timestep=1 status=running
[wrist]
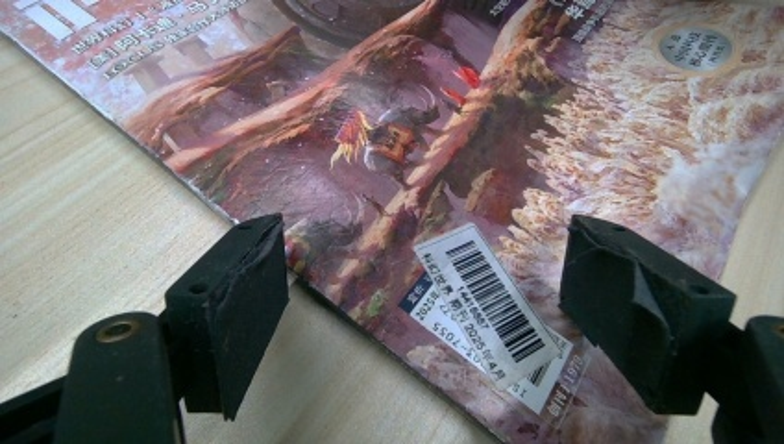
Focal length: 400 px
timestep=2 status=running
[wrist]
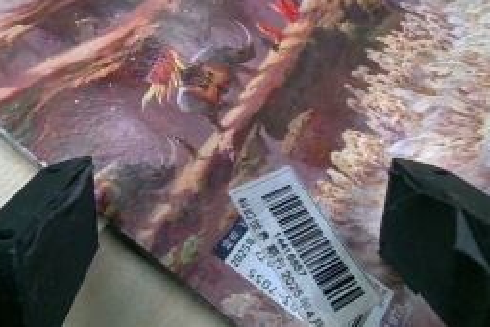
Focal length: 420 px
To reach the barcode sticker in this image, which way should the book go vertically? Down
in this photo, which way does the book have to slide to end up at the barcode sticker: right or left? Right
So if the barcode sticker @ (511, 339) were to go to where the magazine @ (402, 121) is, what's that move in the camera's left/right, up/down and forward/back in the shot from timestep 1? 2.6 cm left / 6.1 cm up / 3.1 cm forward
